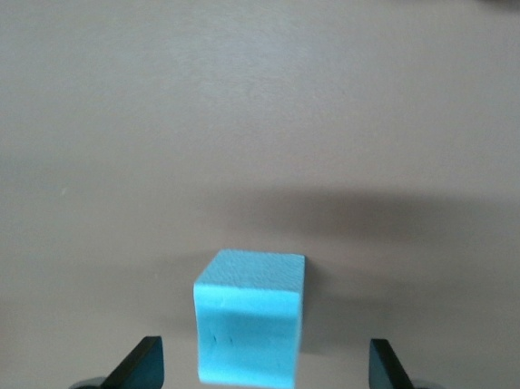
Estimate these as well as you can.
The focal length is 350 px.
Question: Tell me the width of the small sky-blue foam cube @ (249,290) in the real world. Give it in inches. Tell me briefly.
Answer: In reality, the small sky-blue foam cube @ (249,290) is 2.4 in wide.

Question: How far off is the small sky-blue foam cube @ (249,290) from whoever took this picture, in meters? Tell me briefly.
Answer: In camera coordinates, the small sky-blue foam cube @ (249,290) has a depth of 0.199 m.

